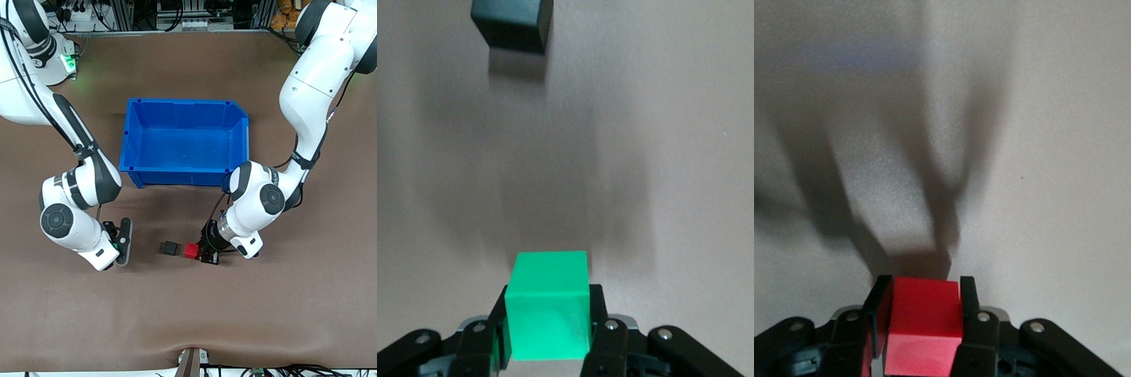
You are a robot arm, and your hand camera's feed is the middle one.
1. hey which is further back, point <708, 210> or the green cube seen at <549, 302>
Point <708, 210> lies farther out.
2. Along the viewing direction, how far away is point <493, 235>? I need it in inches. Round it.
It's about 7 in away.
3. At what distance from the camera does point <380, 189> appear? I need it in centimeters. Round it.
Roughly 19 cm from the viewpoint.
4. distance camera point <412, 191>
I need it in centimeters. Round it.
19 cm from the camera.
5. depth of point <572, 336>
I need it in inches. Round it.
It's about 5 in away.
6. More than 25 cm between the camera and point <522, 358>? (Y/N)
N.
